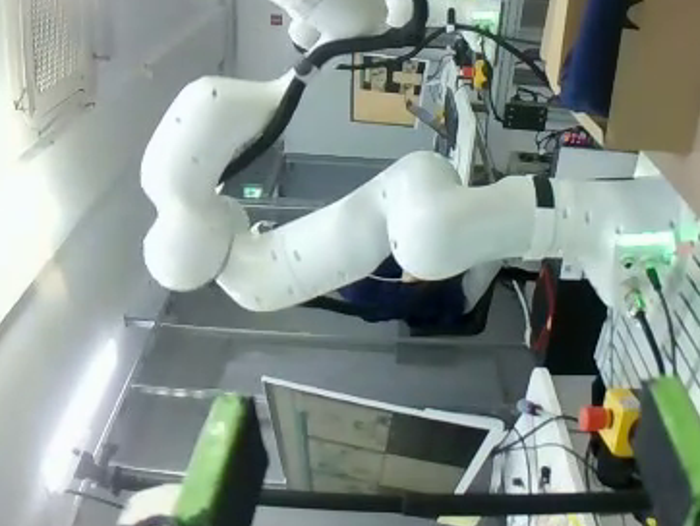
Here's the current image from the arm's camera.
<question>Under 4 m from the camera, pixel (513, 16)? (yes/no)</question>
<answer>yes</answer>
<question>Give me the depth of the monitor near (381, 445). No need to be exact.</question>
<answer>around 1.1 m</answer>
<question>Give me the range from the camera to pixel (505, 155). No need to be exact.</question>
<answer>around 2.6 m</answer>
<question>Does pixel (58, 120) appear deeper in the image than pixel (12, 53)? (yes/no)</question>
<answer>yes</answer>
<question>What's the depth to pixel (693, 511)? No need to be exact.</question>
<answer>around 0.1 m</answer>
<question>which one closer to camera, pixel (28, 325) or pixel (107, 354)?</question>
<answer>pixel (28, 325)</answer>
